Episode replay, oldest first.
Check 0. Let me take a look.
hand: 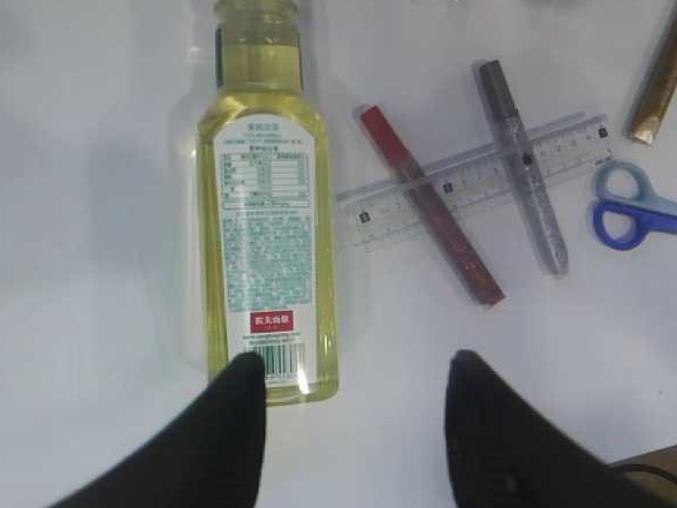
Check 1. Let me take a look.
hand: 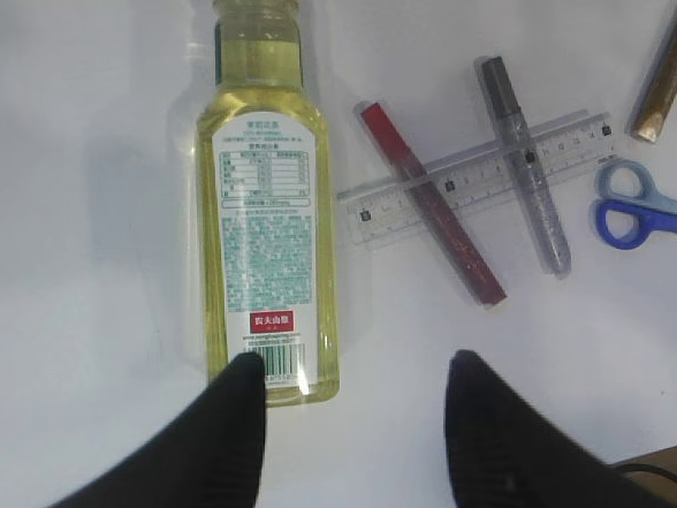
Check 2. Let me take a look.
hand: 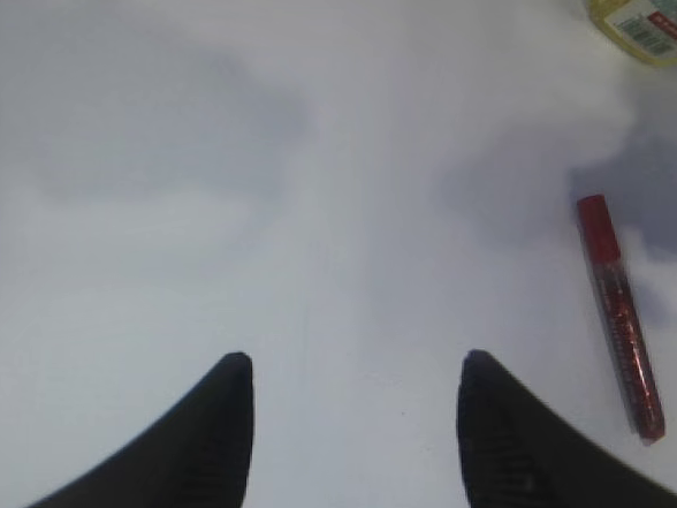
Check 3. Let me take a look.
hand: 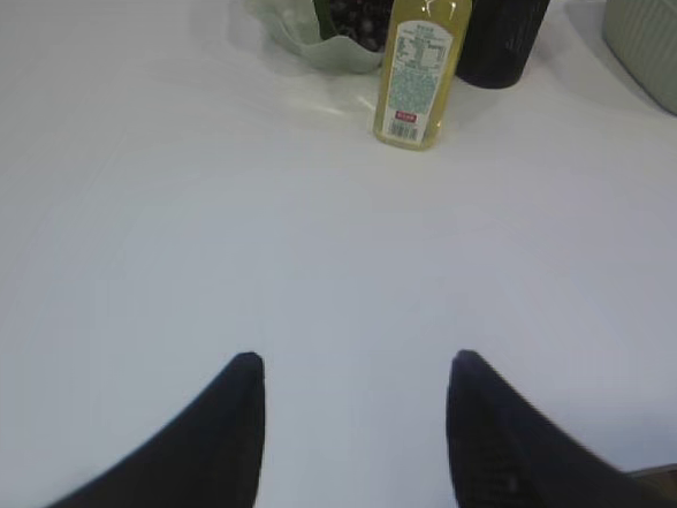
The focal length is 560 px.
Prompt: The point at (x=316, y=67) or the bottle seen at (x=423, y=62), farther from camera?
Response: point at (x=316, y=67)

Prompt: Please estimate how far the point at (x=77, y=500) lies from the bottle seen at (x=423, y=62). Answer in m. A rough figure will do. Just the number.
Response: 0.43

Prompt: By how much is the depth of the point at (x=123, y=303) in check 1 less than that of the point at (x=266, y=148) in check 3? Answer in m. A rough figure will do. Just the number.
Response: 0.22

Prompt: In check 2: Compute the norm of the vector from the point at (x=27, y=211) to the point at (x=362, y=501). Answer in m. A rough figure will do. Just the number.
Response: 0.21

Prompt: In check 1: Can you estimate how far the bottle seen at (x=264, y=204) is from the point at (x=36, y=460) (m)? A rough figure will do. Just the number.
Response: 0.17

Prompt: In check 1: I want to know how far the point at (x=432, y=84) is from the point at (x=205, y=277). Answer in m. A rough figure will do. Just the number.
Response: 0.17

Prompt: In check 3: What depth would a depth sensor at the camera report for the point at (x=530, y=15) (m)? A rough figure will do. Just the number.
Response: 0.53

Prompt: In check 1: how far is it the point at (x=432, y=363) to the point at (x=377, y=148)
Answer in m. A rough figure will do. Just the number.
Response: 0.12

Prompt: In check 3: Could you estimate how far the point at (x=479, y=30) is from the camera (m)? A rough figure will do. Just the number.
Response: 0.55

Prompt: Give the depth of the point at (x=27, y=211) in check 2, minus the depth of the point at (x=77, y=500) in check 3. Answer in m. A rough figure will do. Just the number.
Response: 0.19

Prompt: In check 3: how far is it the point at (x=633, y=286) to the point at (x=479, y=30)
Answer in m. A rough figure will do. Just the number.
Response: 0.28

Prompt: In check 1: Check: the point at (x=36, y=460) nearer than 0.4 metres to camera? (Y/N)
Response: Y

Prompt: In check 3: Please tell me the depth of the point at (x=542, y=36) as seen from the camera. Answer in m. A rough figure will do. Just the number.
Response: 0.66

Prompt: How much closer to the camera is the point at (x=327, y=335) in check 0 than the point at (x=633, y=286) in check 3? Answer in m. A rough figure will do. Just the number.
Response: 0.18

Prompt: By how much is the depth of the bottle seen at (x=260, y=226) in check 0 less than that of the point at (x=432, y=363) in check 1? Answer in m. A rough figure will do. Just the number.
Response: 0.07

